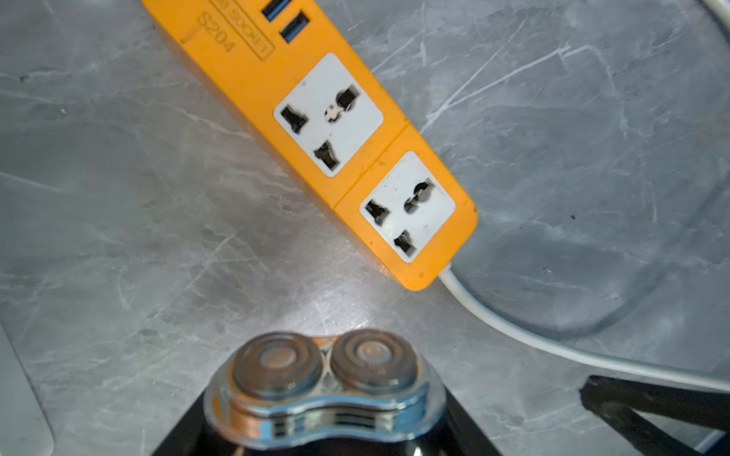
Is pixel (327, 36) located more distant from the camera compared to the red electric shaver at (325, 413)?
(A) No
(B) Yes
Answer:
(B) Yes
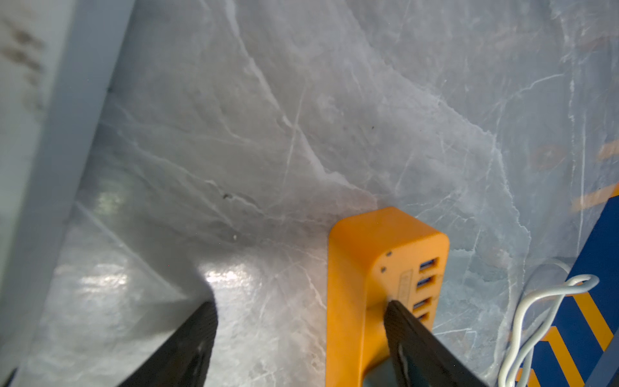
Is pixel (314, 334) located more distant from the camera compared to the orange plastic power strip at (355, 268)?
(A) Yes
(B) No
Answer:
(A) Yes
